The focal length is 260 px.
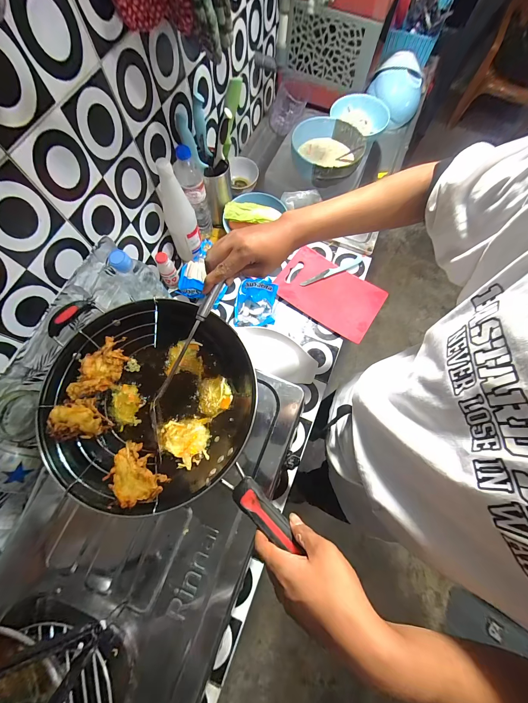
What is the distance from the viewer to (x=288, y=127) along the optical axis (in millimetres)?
887

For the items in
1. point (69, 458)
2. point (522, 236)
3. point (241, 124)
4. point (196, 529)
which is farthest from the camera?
point (241, 124)

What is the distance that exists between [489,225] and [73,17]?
547mm

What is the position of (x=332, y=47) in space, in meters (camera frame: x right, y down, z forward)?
(0.210, -0.930, 0.784)

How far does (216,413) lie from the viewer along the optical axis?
0.448 m

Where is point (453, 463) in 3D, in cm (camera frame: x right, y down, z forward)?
(17.3, 10.2, 23.5)

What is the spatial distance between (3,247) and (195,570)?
553 millimetres

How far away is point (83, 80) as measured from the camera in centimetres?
35.1

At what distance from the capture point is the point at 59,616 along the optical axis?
379mm

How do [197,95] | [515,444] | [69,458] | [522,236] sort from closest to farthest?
[515,444] → [522,236] → [69,458] → [197,95]

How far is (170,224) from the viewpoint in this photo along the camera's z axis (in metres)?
0.596

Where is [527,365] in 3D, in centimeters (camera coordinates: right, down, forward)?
(18.9, 1.0, 18.4)

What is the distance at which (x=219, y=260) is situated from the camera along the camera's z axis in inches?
13.56

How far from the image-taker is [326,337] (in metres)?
0.675

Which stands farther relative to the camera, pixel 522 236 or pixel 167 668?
pixel 167 668

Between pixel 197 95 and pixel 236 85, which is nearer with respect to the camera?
pixel 197 95

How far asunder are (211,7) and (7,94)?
0.273m

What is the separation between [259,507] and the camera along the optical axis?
0.325 meters

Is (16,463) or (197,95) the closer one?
(16,463)

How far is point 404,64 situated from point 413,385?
4.009 feet

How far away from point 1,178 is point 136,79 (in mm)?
275

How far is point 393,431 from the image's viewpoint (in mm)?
315

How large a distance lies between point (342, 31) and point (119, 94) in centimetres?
79.0
